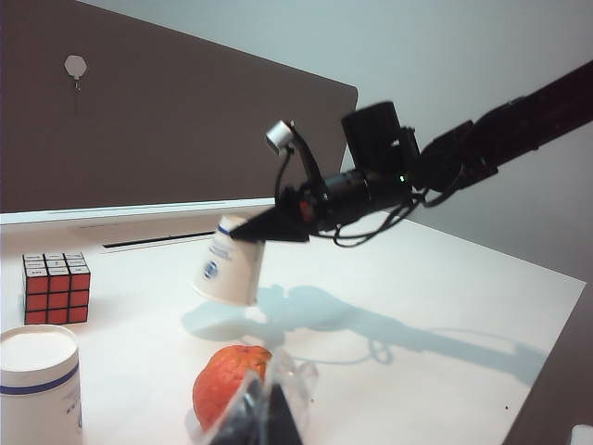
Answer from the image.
[INFO] sensor-to-surface at (48, 39) distance (inches): 23.6
[INFO] far object the surface at (265, 23) vs the surface at (490, 182): surface at (265, 23)
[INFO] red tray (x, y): no red tray in this image
[INFO] held cup pixel: (232, 268)
